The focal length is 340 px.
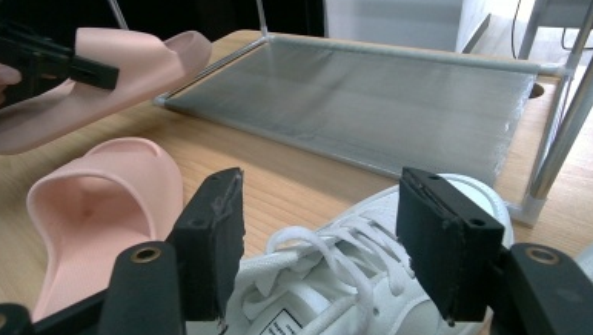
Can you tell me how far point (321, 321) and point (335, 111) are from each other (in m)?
0.320

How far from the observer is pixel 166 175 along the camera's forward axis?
0.311 meters

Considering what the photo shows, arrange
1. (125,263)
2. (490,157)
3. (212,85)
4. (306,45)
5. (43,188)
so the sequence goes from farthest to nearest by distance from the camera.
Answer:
1. (306,45)
2. (212,85)
3. (490,157)
4. (43,188)
5. (125,263)

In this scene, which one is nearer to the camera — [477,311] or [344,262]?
[477,311]

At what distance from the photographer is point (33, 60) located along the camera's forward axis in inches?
11.11

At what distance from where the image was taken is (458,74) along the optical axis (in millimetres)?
432

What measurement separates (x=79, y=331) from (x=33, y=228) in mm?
342

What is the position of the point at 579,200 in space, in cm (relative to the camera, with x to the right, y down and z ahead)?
(22.3, 2.6, 26.3)

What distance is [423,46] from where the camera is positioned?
1.710 metres

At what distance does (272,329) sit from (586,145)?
1.084 ft

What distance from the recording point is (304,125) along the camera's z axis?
1.287ft

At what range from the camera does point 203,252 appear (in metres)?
0.071

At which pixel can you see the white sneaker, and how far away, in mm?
(337, 311), 118 mm

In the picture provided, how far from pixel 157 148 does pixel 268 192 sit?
124mm

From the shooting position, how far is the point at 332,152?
342 mm

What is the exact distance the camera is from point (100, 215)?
0.318m

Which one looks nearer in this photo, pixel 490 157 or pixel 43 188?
pixel 43 188

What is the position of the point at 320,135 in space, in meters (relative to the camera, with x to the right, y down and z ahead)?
(0.026, -0.035, 0.372)
